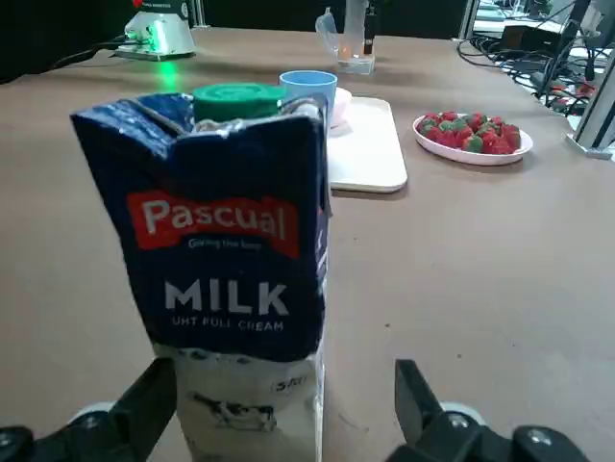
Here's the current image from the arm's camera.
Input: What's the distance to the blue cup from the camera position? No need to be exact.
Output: Estimated at 19 in.
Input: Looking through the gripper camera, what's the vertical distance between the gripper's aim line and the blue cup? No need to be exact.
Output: I'd say 8 in up.
